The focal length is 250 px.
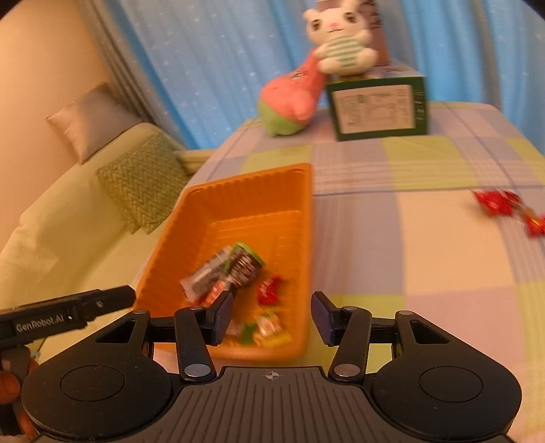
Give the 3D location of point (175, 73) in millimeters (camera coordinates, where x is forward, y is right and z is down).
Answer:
(1024, -481, -815)

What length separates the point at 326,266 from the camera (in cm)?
30.4

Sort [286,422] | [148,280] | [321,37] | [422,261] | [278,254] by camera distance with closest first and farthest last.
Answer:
[286,422] < [422,261] < [148,280] < [278,254] < [321,37]

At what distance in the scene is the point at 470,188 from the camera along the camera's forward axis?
0.300 m

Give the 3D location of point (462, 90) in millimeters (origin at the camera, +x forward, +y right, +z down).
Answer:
(533, 598, -455)

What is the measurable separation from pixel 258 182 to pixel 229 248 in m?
0.109

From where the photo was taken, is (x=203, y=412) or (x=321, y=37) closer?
(x=203, y=412)

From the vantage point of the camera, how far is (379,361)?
7.93 inches

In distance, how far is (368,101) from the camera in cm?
41.6

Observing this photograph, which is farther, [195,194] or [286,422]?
[195,194]

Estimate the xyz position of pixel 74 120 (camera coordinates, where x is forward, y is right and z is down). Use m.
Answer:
(0.968, -1.073, -0.629)

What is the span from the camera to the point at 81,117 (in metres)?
0.985

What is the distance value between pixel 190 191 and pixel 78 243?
1023mm

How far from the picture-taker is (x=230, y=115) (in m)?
1.125

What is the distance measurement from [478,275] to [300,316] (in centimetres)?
21.4

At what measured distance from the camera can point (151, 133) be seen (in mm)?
1218

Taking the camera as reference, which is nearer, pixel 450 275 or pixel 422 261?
pixel 450 275

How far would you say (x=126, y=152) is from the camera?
1.097 meters

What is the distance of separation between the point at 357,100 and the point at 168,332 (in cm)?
49.3

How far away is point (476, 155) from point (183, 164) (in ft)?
4.285

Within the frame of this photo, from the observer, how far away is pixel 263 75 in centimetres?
82.5

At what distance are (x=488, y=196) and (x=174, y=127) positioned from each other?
148.4 cm

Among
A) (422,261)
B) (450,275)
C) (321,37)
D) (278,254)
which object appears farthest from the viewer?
(321,37)
